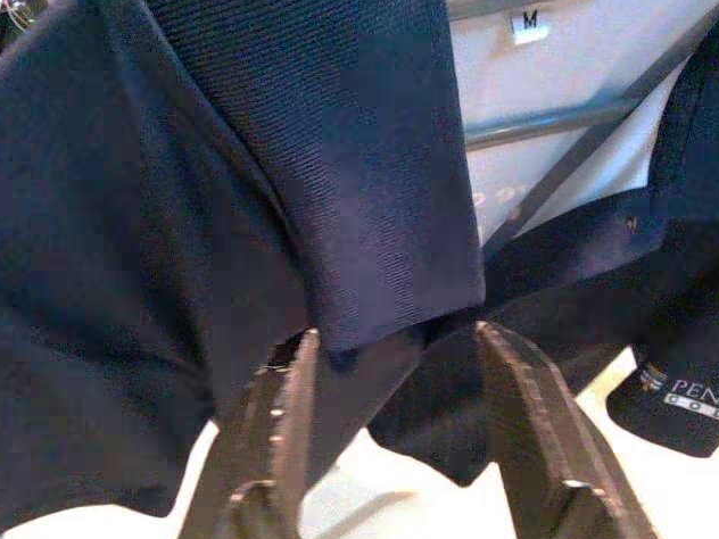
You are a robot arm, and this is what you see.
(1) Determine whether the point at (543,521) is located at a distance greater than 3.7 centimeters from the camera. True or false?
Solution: true
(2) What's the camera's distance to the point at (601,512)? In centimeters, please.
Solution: It's 6.4 centimeters away.
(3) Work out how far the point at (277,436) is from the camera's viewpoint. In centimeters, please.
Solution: 7.2 centimeters, roughly.
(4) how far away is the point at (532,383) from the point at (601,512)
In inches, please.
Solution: Approximately 0.9 inches.
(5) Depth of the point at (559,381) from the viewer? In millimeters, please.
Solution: 83 millimeters.
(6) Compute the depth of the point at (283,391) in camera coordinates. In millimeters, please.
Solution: Its depth is about 82 millimeters.
